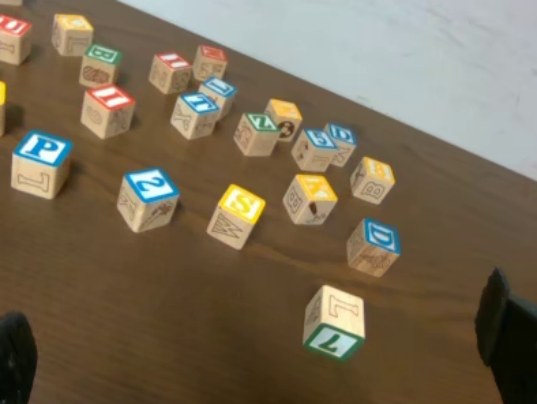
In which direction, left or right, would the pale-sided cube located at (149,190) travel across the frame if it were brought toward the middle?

right

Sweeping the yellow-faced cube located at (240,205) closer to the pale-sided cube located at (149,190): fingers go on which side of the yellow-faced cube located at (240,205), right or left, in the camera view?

right

